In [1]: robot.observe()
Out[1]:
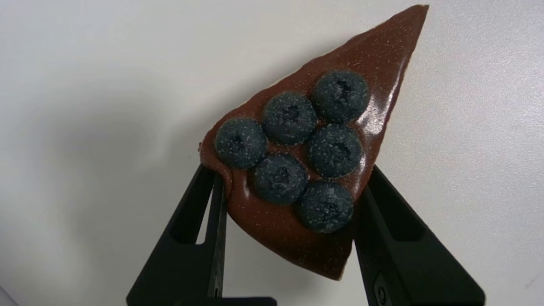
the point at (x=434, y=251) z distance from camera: 7.4 centimeters
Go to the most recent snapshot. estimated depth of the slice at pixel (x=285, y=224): 9.6 centimeters
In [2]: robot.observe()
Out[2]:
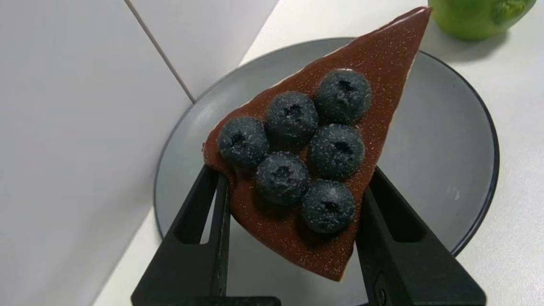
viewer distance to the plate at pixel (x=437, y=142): 19.9 centimeters
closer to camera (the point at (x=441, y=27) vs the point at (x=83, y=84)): The point at (x=83, y=84)
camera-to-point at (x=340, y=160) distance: 8.9 centimeters
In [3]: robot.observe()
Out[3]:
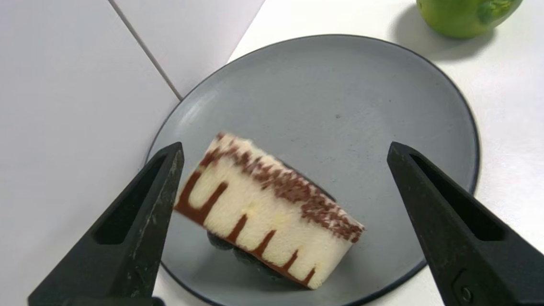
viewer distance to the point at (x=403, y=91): 22.9 centimeters
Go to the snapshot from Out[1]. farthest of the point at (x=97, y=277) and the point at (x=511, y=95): The point at (x=97, y=277)
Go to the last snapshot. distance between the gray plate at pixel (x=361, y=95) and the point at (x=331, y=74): 3.5 centimeters
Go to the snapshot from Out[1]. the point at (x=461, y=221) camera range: 14.4 centimeters
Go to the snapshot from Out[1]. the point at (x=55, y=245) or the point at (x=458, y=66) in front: The point at (x=458, y=66)
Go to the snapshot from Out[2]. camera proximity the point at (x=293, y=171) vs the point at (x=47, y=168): The point at (x=293, y=171)
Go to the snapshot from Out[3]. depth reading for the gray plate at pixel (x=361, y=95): 24.5 centimeters
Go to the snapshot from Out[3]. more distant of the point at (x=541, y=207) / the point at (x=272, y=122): The point at (x=272, y=122)
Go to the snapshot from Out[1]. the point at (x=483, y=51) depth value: 13.4 centimeters
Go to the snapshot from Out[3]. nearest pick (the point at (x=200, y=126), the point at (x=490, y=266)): The point at (x=490, y=266)
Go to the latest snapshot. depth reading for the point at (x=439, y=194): 9.1 centimeters
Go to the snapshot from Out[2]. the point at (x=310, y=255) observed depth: 9.7 centimeters
